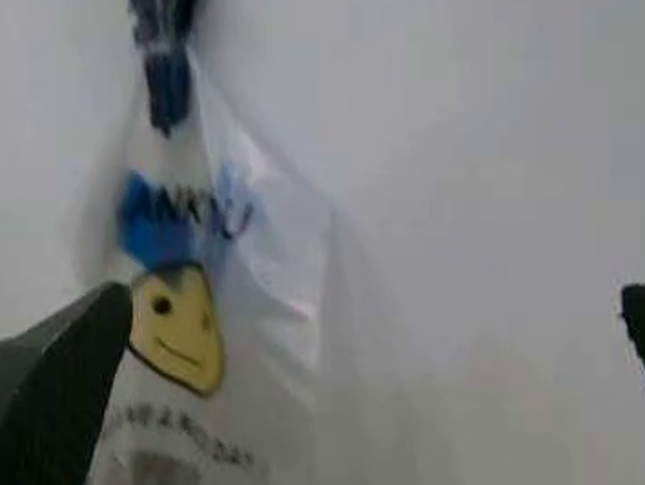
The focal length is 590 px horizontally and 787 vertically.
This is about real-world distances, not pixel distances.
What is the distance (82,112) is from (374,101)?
0.249 meters

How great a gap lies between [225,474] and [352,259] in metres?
0.189

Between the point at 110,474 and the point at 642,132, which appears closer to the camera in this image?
the point at 642,132

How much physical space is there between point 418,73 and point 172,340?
264 mm

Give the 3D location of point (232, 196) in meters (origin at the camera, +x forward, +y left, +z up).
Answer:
(0.487, 0.074, 0.028)

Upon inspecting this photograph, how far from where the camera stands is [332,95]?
0.461m

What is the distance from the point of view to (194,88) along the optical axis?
18.85 inches

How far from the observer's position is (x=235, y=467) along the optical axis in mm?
518

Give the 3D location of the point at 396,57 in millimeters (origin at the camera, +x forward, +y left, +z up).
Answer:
(448, -55, 102)

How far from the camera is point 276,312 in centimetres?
49.3

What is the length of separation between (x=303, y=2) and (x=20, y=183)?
0.929ft

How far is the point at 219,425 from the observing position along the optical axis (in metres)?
0.516

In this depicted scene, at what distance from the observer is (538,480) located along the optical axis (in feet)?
1.525

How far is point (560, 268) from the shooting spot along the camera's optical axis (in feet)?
1.451

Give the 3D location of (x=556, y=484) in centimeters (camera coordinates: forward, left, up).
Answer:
(46.2, -18.6, -14.4)

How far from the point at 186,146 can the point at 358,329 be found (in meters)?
0.180

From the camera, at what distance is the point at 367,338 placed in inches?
18.87

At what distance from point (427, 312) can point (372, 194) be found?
3.23 inches

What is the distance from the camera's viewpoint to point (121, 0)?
0.486m
